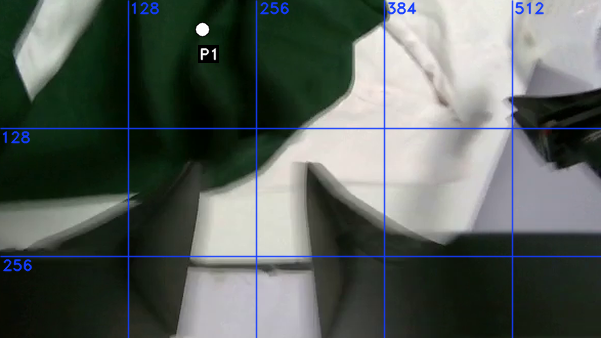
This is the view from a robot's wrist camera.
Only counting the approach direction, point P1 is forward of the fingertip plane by 114 mm.
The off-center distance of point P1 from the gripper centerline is 33 mm to the left.
